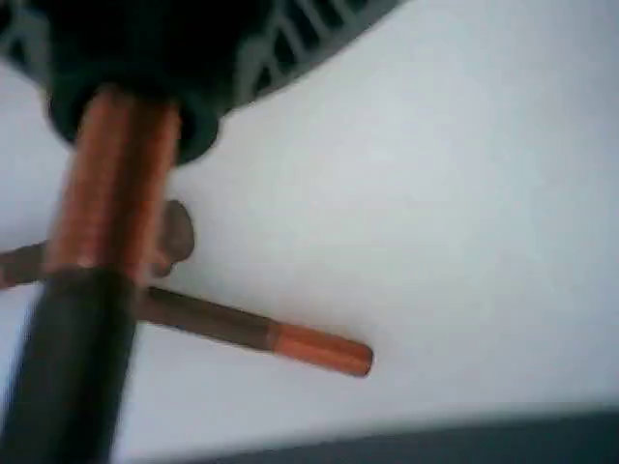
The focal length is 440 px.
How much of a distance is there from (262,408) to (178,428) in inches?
1.56

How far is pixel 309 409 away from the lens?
0.699 ft

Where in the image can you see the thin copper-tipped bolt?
(257, 333)

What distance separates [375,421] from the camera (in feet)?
0.695

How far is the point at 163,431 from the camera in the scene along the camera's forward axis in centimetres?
20.4

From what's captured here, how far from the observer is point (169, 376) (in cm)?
21.7

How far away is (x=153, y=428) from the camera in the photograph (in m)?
0.204

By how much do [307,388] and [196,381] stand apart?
2.14 inches

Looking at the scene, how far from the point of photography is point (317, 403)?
8.45 inches

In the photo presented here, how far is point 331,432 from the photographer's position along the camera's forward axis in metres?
0.208

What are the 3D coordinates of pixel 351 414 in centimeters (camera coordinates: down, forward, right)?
(9.1, 21.3, 2.3)

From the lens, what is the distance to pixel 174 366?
219 millimetres

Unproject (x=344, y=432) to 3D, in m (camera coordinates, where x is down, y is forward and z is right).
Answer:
(0.098, 0.209, 0.019)
